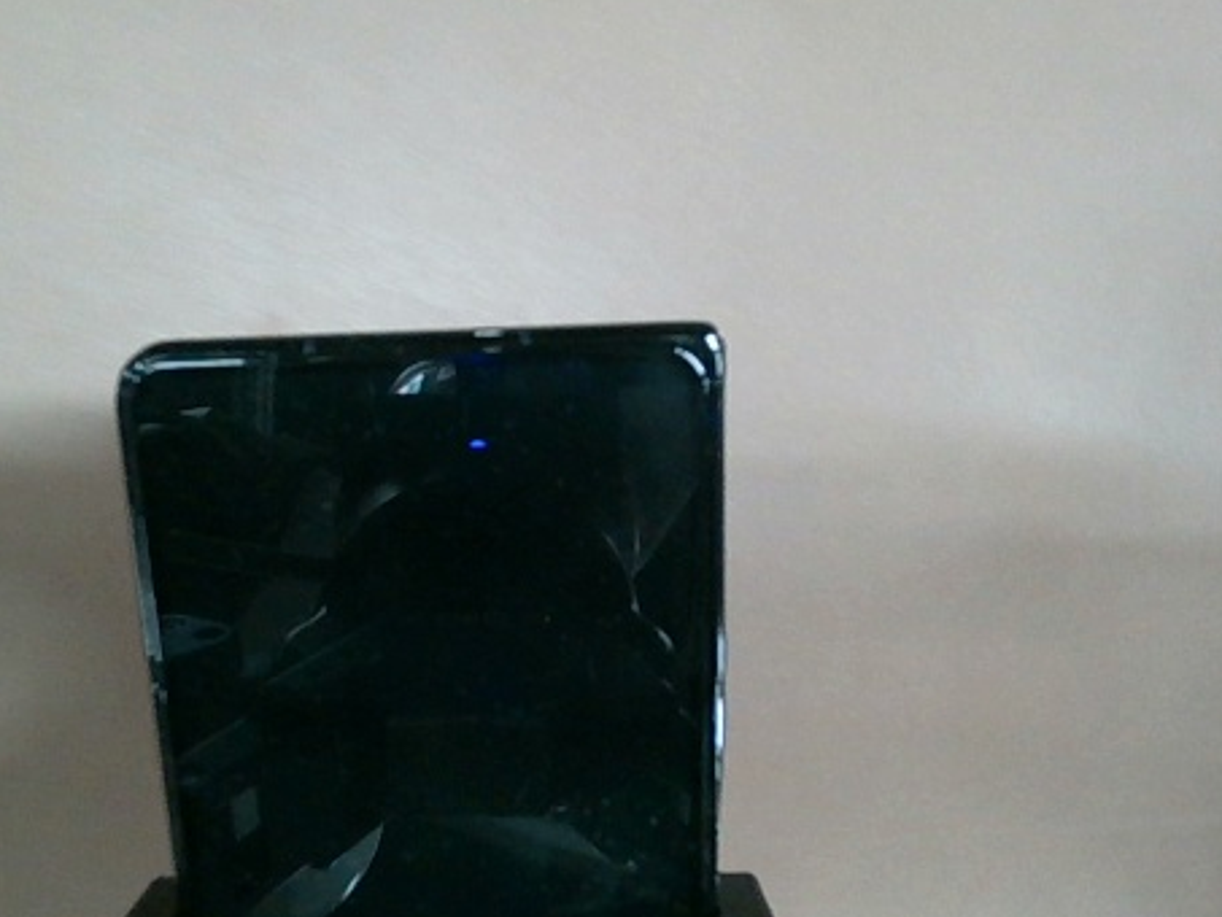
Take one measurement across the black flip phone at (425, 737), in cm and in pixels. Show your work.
Actual size ≈ 7.0 cm
Edges: (163, 737), (718, 737)
Size in the image = 718 - 163 = 555 px
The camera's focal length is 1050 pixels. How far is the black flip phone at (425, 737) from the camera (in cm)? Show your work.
Depth = focal length * actual size / size in the image = 1050 * 7.0 / 555 = 13.2 cm
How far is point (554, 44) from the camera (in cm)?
25.4
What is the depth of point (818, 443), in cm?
29.4
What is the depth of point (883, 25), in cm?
28.6
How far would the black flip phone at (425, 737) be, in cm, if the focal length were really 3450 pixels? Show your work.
Depth = focal length * actual size / size in the image = 3450 * 7.0 / 555 = 43.5 cm
